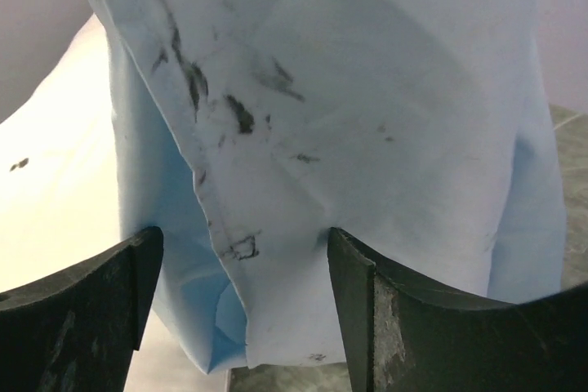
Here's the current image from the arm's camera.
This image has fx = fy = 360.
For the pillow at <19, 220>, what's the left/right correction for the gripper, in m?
Maybe 0.174 meters to the left.
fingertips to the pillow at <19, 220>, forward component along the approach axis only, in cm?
Roughly 7.3 centimeters ahead of the tips.
